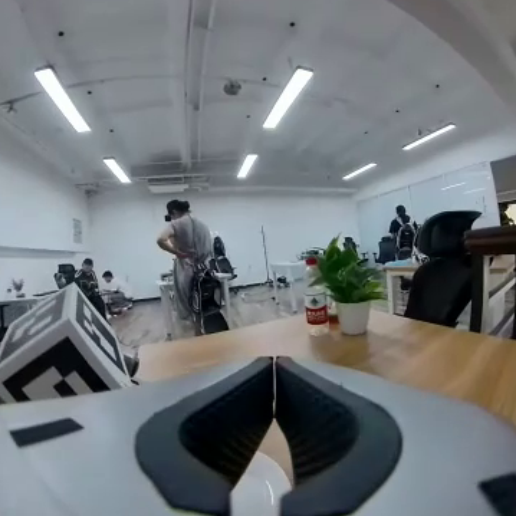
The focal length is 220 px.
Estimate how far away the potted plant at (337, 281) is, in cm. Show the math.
True span ≈ 19.2 cm
Endpoints: (318, 264), (369, 311)
Span in the image = √((369 − 318)² + (311 − 264)²) = 69 px
Distance = focal length × true span ÷ span in the image = 220 × 19.2 ÷ 69 = 61.2 cm
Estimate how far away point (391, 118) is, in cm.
416.9
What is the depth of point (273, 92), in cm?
322.1
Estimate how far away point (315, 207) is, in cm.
652.3
